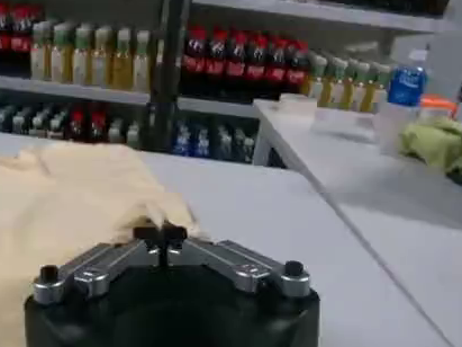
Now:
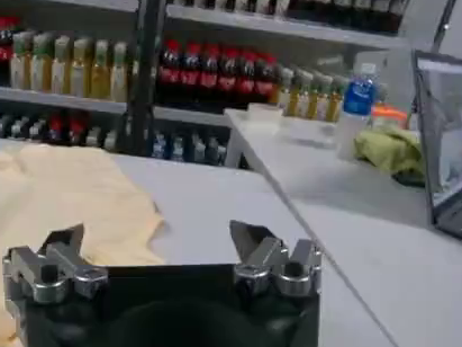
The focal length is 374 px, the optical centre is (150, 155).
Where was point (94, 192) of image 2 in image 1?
[122, 196]
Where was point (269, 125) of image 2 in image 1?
[303, 117]
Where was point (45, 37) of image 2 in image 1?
[66, 27]
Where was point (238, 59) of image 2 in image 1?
[267, 46]
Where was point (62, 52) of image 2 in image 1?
[83, 42]
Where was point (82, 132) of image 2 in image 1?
[104, 124]
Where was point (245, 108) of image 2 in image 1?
[276, 99]
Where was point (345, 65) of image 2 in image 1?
[381, 51]
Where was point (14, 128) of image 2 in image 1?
[35, 121]
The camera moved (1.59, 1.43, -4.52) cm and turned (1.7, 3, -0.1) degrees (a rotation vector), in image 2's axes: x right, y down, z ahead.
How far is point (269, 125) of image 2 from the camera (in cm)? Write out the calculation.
Same point in image 1: (303, 117)
Lens distortion: small
Without the rotation = (303, 117) rotated by (-1.7, -3, 0.1) degrees = (280, 129)
Disparity in x = 280 - 269 = 11 px
Pixels from centre = 280 - 150 = 130 px
Depth = (focal length * move right - pixels from centre * move ahead) / disparity = (374 * 1.59 - 130 * (-4.52)) / 11 = (594.66 - (-587.6)) / 11 = 1182.26 / 11 = 107.5 cm
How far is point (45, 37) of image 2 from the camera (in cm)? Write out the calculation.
Same point in image 1: (66, 27)
Lens distortion: small
Without the rotation = (66, 27) rotated by (-1.7, -3, 0.1) degrees = (46, 38)
Disparity in x = 46 - 45 = 1 px, too small to triangulate
Depth: about 135.9 cm
